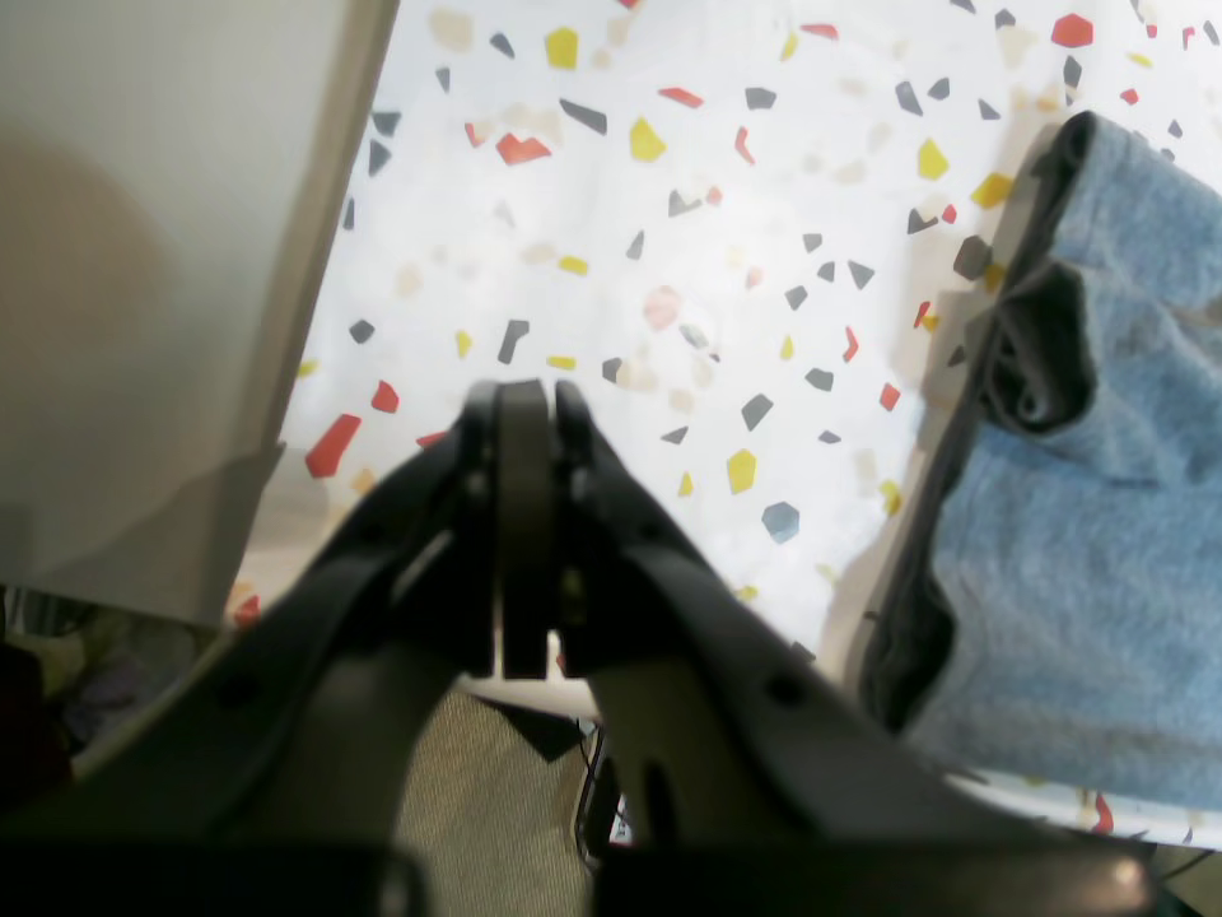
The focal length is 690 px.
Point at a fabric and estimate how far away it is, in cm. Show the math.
Location: (1124, 552)
Edge pixels: (1110, 789), (1196, 183)
Size in pixels = √((1196 − 1110)² + (789 − 183)²) = 612 px
Real size ≈ 21.8 cm
Distance = focal length × real size / size in pixels = 690 × 21.8 / 612 = 24.6 cm
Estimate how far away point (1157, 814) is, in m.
0.255
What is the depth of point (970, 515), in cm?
24.3
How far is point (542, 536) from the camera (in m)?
0.096
